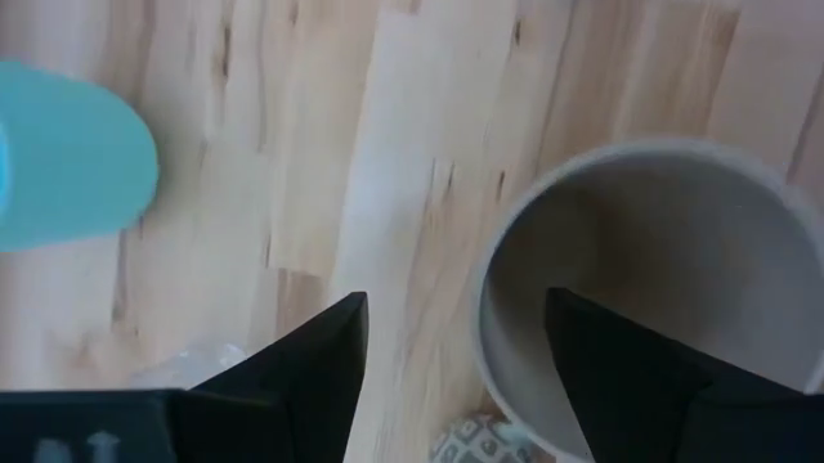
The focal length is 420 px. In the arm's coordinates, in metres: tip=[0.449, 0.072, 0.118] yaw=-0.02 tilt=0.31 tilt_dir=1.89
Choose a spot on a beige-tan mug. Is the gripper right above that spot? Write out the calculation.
Beige-tan mug: pixel (644, 259)
Spot straight below the gripper: (458, 258)
Offset right in the picture ≈ 0.084 m
Offset up in the picture ≈ 0.003 m
Picture right, in the arm's axes = (cos(yaw), sin(yaw)) = (cos(-0.02), sin(-0.02)) = (1.000, -0.020)
Picture up, in the arm's axes = (-sin(yaw), cos(yaw)) = (0.020, 1.000)
Move = offset right × picture right + offset up × picture up = 0.084 × (1.000, -0.020) + 0.003 × (0.020, 1.000) = (0.084, 0.001) m
New position = tip + move = (0.449, 0.072) + (0.084, 0.001) = (0.533, 0.073) m
Distance to move = √(0.084² + 0.001²) = 0.084 m
Lined up (within 0.02 m)? 0.084 ≥ 0.02, so no
